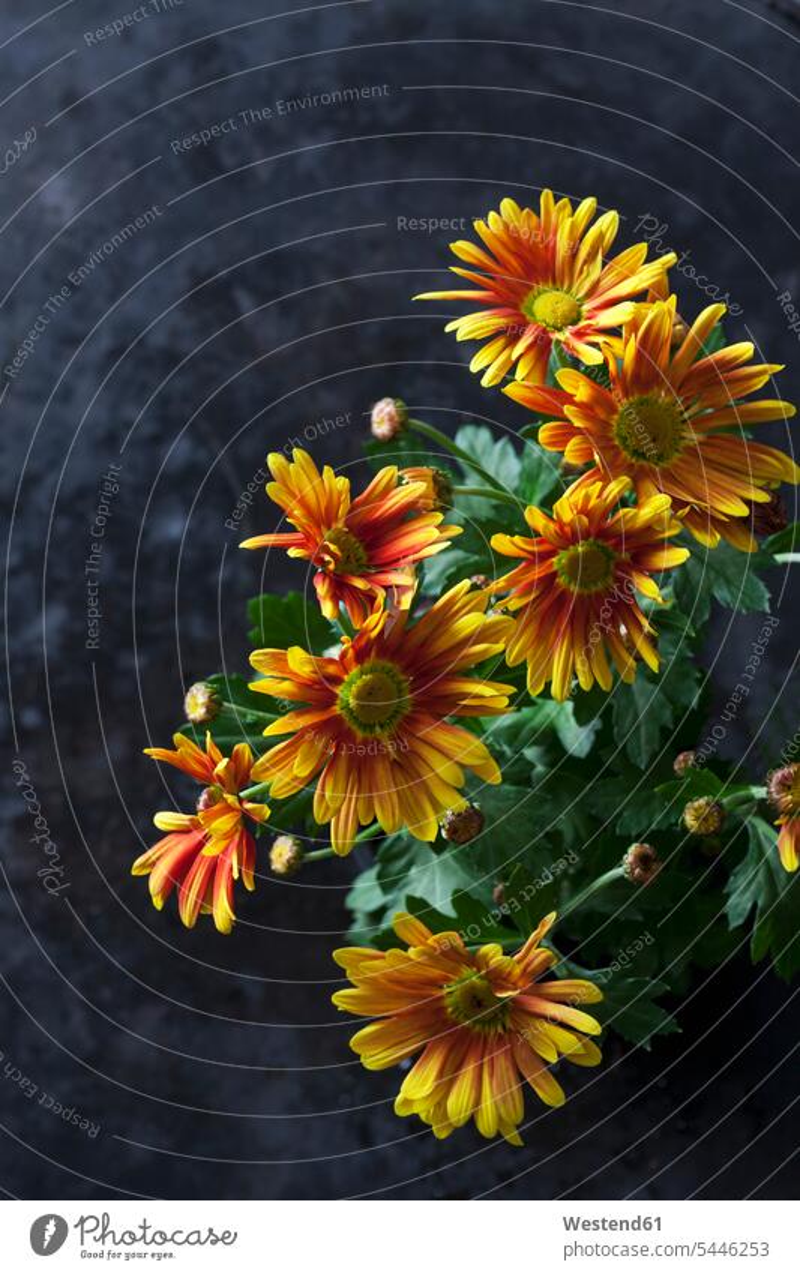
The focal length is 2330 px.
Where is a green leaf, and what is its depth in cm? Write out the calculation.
Location: (626, 1000)
Opposite edges: (562, 961), (671, 1034)
Size in pixels = sqrt((671 - 562)^2 + (1034 - 961)^2) = 131 px
True size: about 3.1 cm
Distance = focal length * true size / size in pixels = 2330 * 3.1 / 131 = 55.1 cm
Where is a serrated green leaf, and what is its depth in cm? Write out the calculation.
Location: (653, 706)
Opposite edges: (625, 748), (688, 652)
Size in pixels = sqrt((688 - 625)^2 + (748 - 652)^2) = 115 px
True size: about 2.6 cm
Distance = focal length * true size / size in pixels = 2330 * 2.6 / 115 = 52.7 cm
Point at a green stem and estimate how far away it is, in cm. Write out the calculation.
Location: (454, 450)
Opposite edges: (409, 420), (506, 492)
Size in pixels = sqrt((506 - 409)^2 + (492 - 420)^2) = 121 px
True size: about 2.6 cm
Distance = focal length * true size / size in pixels = 2330 * 2.6 / 121 = 50.1 cm
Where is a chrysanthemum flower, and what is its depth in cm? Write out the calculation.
Location: (673, 423)
Opposite edges: (511, 384), (799, 480)
Size in pixels = sqrt((799 - 511)^2 + (480 - 384)^2) = 304 px
True size: about 6.1 cm
Distance = focal length * true size / size in pixels = 2330 * 6.1 / 304 = 46.8 cm
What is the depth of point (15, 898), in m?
0.693
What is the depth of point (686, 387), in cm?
47.1
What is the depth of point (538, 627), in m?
0.466
